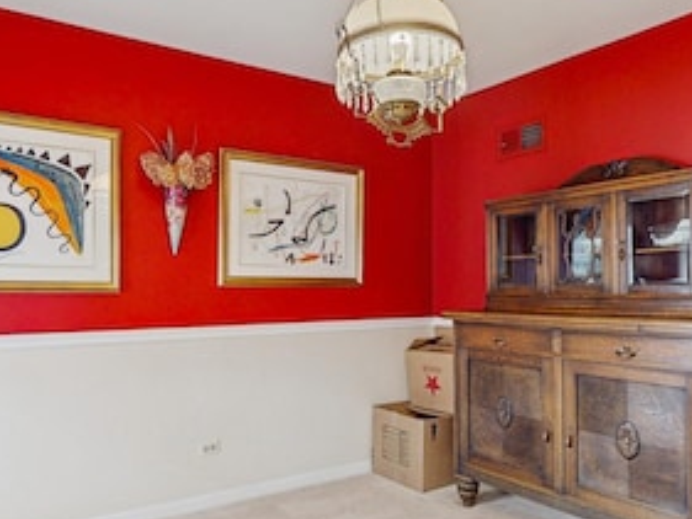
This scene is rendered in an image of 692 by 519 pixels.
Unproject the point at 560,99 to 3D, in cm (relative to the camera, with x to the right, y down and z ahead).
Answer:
(120, -89, 357)

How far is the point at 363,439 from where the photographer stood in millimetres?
3856

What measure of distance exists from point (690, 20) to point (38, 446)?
3634 millimetres

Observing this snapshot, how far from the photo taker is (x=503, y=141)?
3.89 metres

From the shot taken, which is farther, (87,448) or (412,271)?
(412,271)

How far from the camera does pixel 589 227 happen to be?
3003mm

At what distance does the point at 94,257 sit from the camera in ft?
9.82

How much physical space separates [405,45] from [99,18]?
186 centimetres

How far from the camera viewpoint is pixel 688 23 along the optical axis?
9.86 ft

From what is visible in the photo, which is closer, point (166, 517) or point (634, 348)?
point (634, 348)

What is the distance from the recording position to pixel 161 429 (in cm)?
314

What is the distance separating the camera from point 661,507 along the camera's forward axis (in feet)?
7.95

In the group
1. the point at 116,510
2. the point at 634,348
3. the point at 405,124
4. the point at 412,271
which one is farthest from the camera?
the point at 412,271

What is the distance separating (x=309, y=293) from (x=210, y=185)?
2.92 ft

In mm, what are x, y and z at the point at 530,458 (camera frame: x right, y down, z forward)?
(868, 951, 2910)

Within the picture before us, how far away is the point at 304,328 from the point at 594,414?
169cm

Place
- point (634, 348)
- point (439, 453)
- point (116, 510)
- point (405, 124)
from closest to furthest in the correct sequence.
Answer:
point (405, 124) < point (634, 348) < point (116, 510) < point (439, 453)

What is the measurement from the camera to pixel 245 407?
3.43 meters

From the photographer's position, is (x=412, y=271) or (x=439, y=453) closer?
(x=439, y=453)

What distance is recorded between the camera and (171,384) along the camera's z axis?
3194mm

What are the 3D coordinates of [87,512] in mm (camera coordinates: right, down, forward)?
(-1258, 1235, 2892)

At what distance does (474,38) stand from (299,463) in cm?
255

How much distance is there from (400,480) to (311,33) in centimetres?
255
